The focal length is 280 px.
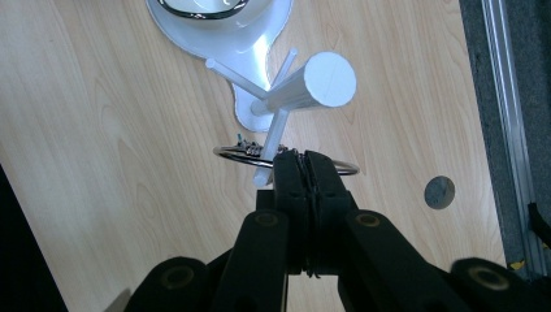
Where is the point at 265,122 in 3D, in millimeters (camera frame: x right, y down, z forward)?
(-11, -40, 343)

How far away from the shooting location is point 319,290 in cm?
39.3

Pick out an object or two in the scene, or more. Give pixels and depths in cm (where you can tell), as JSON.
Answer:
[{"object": "grey round plug", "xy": [439, 194], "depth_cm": 41.1}, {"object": "metal key ring", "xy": [228, 155]}]

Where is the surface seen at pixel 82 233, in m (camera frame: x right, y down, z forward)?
(-0.228, 0.092, 0.332)

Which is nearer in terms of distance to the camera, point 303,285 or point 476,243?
point 303,285

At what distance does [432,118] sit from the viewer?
388mm

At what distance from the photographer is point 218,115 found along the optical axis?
342 mm

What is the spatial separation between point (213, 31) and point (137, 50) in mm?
90

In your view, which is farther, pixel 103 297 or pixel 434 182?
pixel 434 182

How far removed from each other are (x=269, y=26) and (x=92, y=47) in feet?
0.658

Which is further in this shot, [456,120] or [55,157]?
[456,120]

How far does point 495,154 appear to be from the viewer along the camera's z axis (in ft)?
3.686

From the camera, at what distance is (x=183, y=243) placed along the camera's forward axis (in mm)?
354

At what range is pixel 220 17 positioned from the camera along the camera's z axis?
24.7 centimetres

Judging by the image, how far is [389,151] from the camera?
0.383m

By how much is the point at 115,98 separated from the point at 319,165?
1.002 feet

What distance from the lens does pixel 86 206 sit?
0.330 metres

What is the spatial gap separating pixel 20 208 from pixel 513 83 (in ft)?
4.839
